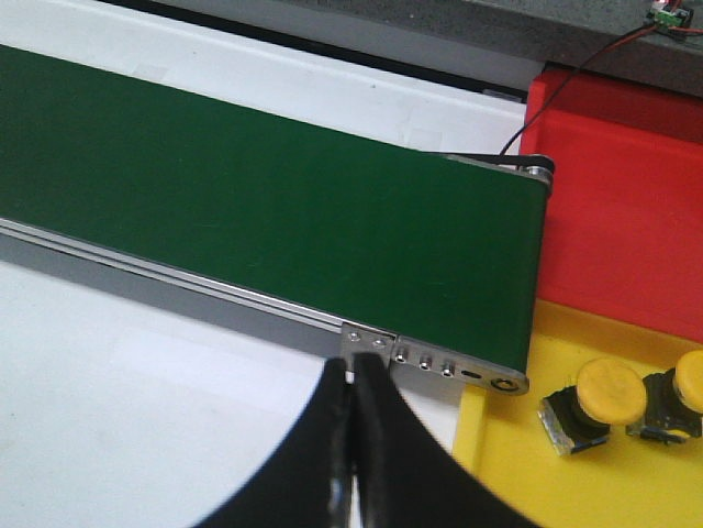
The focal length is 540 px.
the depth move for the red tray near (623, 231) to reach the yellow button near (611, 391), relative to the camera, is closer
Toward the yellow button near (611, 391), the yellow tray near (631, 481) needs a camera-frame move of 3.4 cm left, 6.9 cm up and 4.4 cm back.
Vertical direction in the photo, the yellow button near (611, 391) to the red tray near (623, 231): up.
